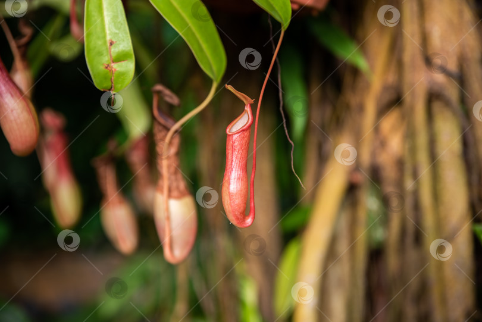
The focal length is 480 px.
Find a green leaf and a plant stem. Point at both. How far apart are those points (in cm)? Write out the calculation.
Green leaf: pixel (295, 91), depth ≈ 58.9 cm
Plant stem: pixel (166, 159), depth ≈ 45.6 cm
Difference in the image plane ≈ 16.0 cm
Depth difference = 58.9 − 45.6 = 13.3 cm
Total distance = √(difference in the image plane² + depth difference²) = √(16.0² + 13.3²) = 20.8 cm
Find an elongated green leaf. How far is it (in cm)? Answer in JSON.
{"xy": [287, 279], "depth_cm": 59.5}
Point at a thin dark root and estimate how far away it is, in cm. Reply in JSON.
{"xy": [281, 105], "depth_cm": 40.7}
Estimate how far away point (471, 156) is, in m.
0.55
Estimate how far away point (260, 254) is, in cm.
62.3
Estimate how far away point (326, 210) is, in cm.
57.9
